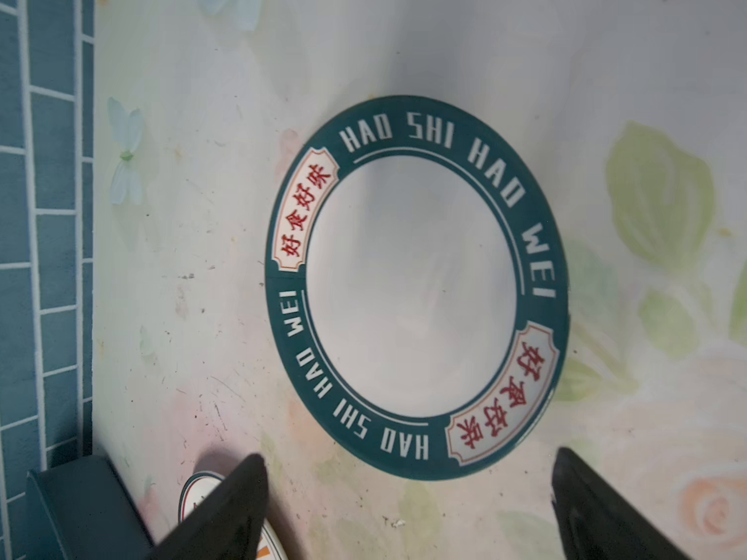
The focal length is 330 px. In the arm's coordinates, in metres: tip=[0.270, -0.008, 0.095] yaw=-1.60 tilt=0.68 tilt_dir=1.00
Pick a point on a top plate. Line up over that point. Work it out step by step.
Top plate: at (420, 324)
Spot straight below the gripper: (494, 371)
Error right in the image ≈ -0.041 m
Error up in the image ≈ 0.015 m
Image right, in the arm's axes = (cos(yaw), sin(yaw)) = (cos(-1.60), sin(-1.60)) = (-0.029, -1.000)
Image up, in the arm's axes = (-sin(yaw), cos(yaw)) = (1.000, -0.029)
Move = error right × image right + error up × image up = -0.041 × (-0.029, -1.000) + 0.015 × (1.000, -0.029) = (0.016, 0.041) m
New position = tip + move = (0.270, -0.008) + (0.016, 0.041) = (0.286, 0.033) m
Distance to move = √(0.016² + 0.041²) = 0.044 m
Lined up already (within 0.02 m)? 0.044 ≥ 0.02, so no
